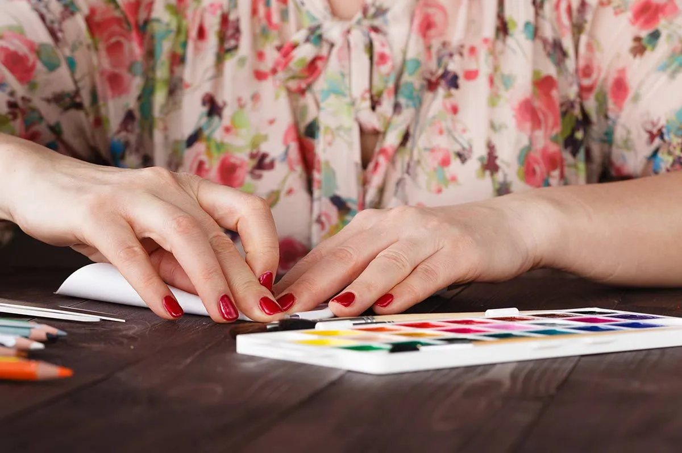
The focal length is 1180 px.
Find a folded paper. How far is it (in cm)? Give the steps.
Location: (127, 295)
Edge pixels: (65, 281), (329, 316)
Apparent size = √((329 − 65)² + (316 − 281)²) = 266 px
Actual size ≈ 17.0 cm
Distance = focal length × actual size / apparent size = 1180 × 17.0 / 266 = 75.4 cm
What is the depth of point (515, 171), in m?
1.078
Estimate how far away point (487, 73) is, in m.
1.084
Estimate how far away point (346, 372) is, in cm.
56.2
